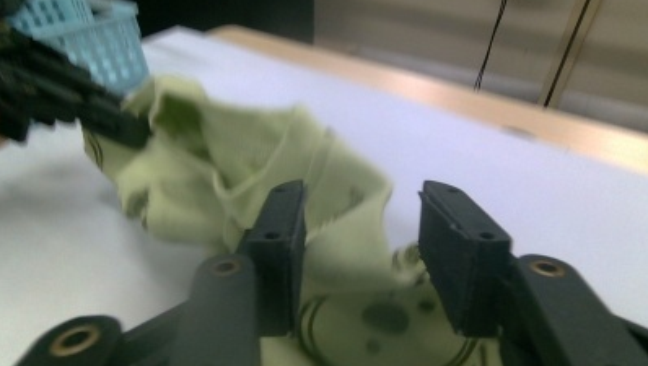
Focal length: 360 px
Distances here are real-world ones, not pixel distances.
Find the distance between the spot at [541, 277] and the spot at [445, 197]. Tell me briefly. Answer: 0.032 m
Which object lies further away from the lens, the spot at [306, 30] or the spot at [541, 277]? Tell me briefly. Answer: The spot at [306, 30] is more distant.
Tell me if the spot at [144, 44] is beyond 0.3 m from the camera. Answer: yes
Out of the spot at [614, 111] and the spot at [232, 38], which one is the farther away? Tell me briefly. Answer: The spot at [614, 111] is farther.
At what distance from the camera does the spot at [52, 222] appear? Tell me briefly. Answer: That's 0.266 m.
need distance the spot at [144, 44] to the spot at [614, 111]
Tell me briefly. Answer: approx 1.410 m
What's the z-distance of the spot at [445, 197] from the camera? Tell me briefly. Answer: I'd estimate 0.092 m.
